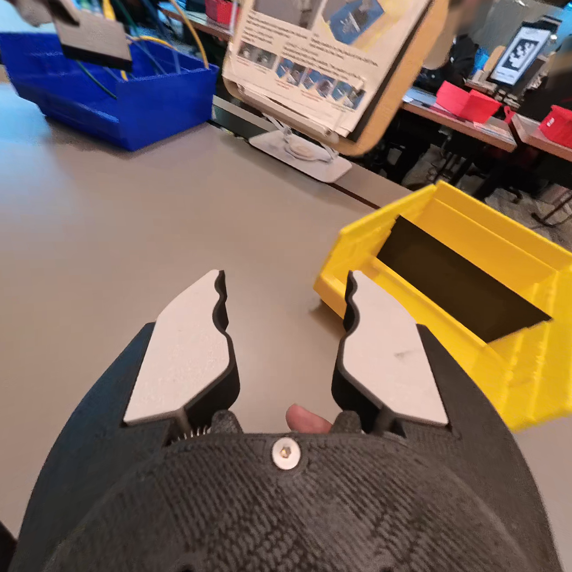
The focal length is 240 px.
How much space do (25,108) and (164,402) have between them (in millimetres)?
676

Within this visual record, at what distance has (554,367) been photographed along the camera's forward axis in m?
0.202

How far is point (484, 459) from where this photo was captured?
0.053m

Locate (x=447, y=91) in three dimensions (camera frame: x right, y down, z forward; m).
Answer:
(0.948, -1.140, 1.407)

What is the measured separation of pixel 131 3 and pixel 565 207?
18.634 feet

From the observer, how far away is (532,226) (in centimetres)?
248.8

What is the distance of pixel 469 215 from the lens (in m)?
0.377

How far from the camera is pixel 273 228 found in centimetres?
38.0

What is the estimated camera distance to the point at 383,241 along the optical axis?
1.146 ft

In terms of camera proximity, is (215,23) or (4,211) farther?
(215,23)

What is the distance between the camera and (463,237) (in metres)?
0.395

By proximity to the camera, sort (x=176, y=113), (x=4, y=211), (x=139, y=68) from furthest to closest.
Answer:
(x=139, y=68) → (x=176, y=113) → (x=4, y=211)

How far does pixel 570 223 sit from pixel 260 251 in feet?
13.779

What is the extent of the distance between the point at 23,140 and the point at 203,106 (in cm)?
33.0

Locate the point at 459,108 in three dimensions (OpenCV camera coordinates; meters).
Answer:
(0.969, -0.991, 1.340)

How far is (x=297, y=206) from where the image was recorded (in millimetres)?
438

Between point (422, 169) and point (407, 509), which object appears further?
point (422, 169)

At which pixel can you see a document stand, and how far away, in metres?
(309, 71), 0.413 metres
